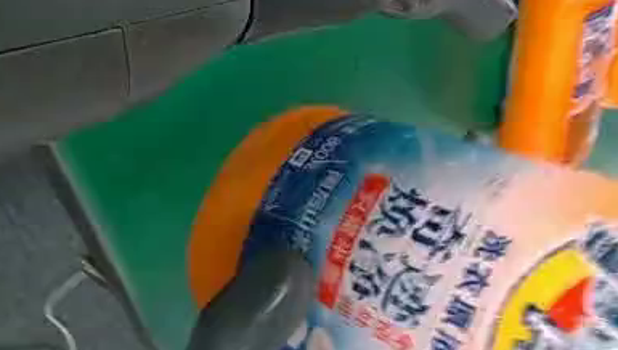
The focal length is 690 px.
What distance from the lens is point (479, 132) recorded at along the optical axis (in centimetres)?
57.6

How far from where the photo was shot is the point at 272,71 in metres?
0.359

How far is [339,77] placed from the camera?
0.400 meters

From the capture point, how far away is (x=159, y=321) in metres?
0.385

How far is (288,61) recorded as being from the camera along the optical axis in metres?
0.364
